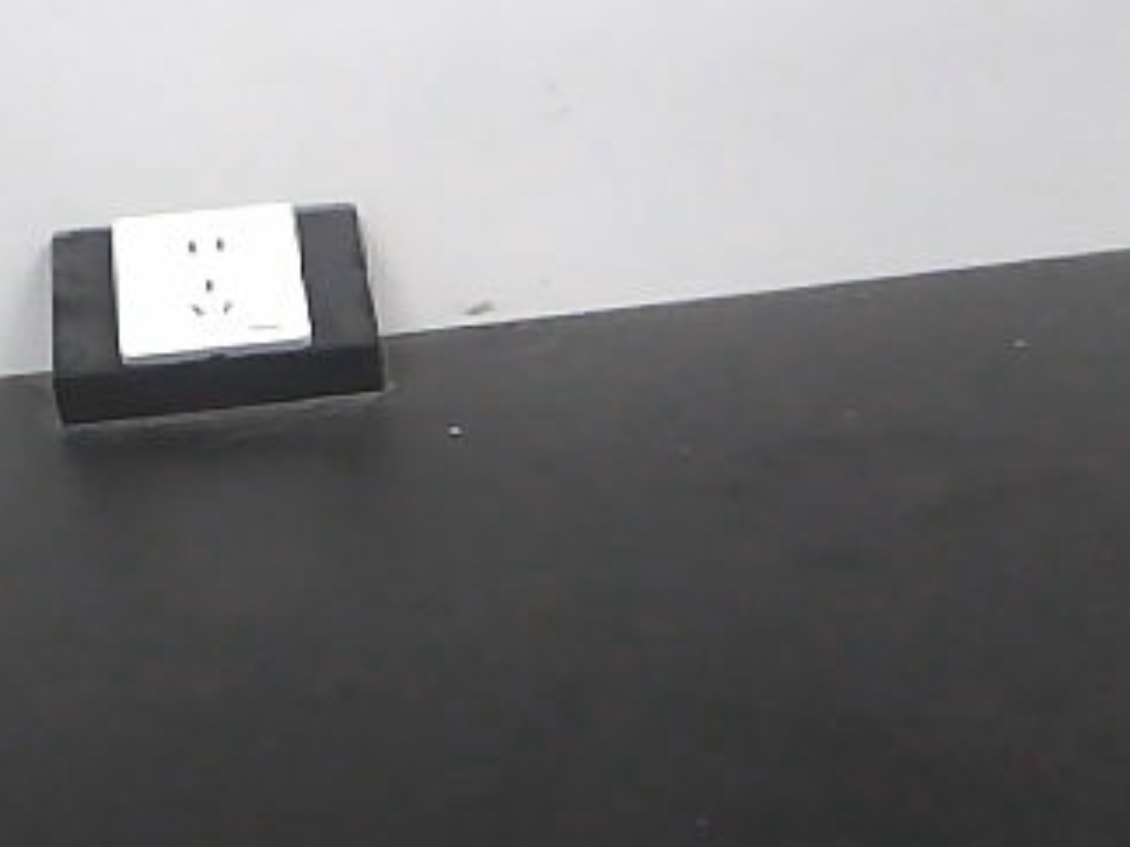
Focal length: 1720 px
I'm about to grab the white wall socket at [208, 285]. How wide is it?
Approx. 8.2 cm
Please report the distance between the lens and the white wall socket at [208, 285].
Approx. 76.7 cm
